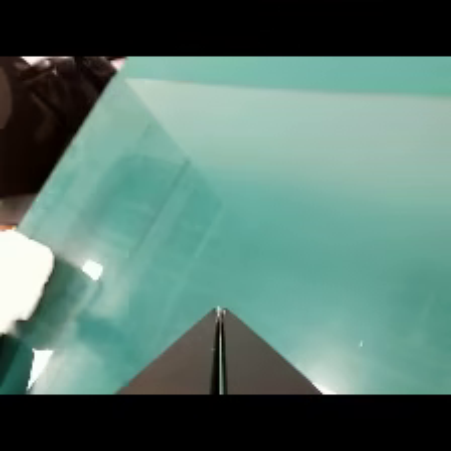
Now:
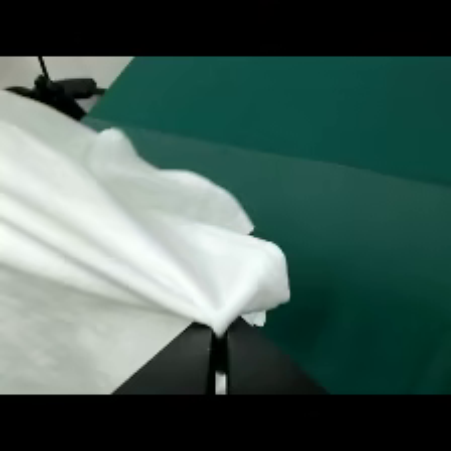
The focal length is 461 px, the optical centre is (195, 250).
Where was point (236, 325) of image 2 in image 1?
on the gripper
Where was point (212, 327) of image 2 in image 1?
moved
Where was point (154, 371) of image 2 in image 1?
on the gripper
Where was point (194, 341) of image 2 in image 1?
on the gripper
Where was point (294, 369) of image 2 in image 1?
on the gripper
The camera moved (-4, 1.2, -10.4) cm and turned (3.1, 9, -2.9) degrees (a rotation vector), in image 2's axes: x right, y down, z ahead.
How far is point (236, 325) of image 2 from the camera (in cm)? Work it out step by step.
Match in image 1: it moves with the camera, so can't triangulate
Depth by eye ~ 14.7 cm
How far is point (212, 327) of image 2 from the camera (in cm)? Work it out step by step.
Match in image 1: it moved, so can't triangulate
Depth by eye ~ 14.5 cm
